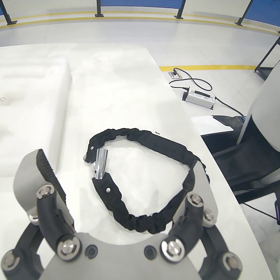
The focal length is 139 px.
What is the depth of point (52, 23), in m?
1.99
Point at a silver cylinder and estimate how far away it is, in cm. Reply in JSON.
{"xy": [101, 163], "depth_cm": 21.5}
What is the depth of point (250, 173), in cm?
55.4
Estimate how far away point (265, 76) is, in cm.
160.9
